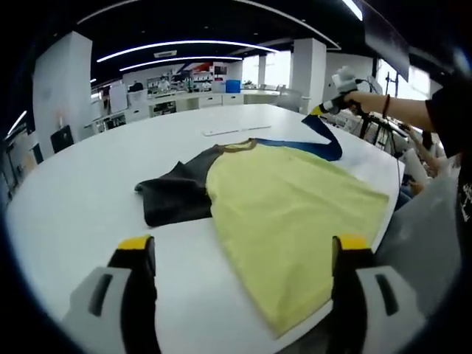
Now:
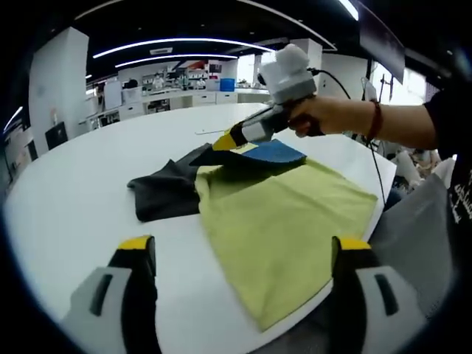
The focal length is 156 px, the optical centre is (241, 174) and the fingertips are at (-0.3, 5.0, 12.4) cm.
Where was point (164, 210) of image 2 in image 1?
[174, 214]
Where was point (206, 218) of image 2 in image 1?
[219, 222]
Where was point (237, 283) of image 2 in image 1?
[250, 286]
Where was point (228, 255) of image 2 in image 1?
[241, 258]
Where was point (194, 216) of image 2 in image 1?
[206, 220]
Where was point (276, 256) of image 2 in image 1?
[290, 258]
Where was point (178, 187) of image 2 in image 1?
[188, 191]
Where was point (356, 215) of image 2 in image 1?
[368, 215]
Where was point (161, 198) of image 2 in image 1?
[170, 201]
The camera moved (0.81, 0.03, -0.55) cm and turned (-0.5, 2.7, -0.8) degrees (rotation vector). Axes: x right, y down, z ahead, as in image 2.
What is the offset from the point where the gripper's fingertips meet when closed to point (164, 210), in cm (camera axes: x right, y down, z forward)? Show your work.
Match in image 1: (174, 214)
Lens distortion: too large to triangulate
Depth by eye ≈ 24.0 cm
Right of the camera ≈ -13.5 cm
Down from the camera ≈ 6.3 cm
Offset = (right, down, depth) - fingertips = (-13.5, 6.3, 24.0) - (-0.3, 5.0, 12.4) = (-13.2, 1.3, 11.6) cm
Would the fingertips close on that exact spot? no
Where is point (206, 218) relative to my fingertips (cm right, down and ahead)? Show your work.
Match in image 1: (219, 222)
Lens distortion: small
Corrected for the turn = (219, 222) rotated by (0.5, -2.7, 0.8) degrees = (211, 221)
Shift in x = 211 - 206 = 5 px, too small to triangulate
Depth by eye ≈ 23.6 cm
Right of the camera ≈ -5.6 cm
Down from the camera ≈ 7.1 cm
Offset = (right, down, depth) - fingertips = (-5.6, 7.1, 23.6) - (-0.3, 5.0, 12.4) = (-5.3, 2.1, 11.2) cm
Would the fingertips close on that exact spot? no
